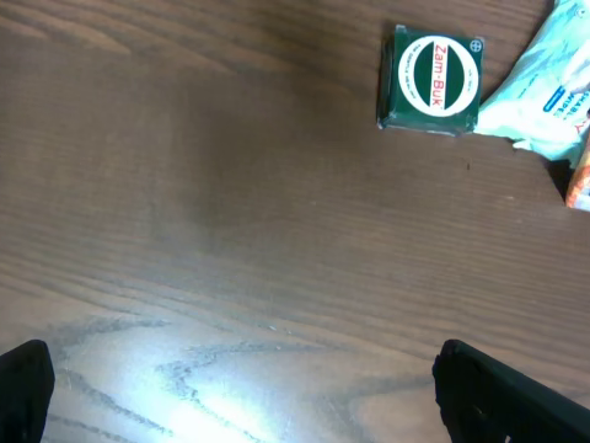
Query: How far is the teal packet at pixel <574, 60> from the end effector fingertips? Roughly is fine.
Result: 0.31 m
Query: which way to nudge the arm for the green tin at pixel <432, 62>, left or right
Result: right
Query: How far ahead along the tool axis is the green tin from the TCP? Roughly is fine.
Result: 0.22 m
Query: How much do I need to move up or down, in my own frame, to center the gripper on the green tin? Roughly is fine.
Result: up 0.05 m
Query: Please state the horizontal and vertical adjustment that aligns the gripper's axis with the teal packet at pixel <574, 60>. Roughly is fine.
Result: right 0.22 m, up 0.05 m
